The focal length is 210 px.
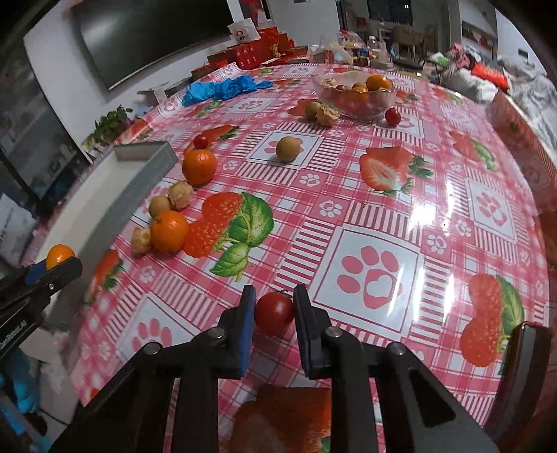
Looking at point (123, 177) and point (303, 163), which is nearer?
point (303, 163)

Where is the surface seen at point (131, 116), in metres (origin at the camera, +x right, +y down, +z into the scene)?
(-1.246, -1.072, 1.345)

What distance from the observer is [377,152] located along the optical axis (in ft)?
0.666

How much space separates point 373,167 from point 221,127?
240 millimetres

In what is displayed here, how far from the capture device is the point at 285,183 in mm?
201

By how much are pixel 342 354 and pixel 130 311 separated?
185 mm

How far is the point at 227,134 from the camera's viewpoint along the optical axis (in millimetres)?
284

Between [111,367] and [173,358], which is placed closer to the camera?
[173,358]

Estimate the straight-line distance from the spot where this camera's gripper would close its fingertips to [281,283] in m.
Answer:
0.020

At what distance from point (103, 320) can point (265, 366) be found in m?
0.173

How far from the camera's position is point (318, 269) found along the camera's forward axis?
148mm

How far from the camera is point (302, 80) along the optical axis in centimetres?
38.4

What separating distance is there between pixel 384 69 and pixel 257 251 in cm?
66.6

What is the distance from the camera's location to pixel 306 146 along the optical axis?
228mm

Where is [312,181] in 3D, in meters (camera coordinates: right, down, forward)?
(0.037, -0.054, 0.196)

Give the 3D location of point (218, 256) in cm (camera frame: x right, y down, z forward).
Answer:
(-4.4, 1.5, 17.0)

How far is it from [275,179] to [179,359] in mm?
180

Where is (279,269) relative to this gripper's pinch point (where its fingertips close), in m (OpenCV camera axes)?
(0.004, -0.014, 0.025)

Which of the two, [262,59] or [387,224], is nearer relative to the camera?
[387,224]

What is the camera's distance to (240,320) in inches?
3.32

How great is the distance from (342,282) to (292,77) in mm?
496

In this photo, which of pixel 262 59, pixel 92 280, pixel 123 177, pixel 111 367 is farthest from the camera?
pixel 262 59

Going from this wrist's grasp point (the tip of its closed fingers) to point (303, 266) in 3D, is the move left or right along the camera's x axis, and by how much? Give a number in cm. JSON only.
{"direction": "right", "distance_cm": 2.0}

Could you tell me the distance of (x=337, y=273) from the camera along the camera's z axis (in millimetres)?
142

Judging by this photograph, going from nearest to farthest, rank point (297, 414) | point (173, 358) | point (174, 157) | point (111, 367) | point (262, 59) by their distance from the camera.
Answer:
point (173, 358) < point (297, 414) < point (111, 367) < point (174, 157) < point (262, 59)

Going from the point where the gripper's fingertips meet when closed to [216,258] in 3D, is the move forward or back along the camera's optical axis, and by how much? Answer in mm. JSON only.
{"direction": "forward", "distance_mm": 41}

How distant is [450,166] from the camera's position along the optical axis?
0.173 metres
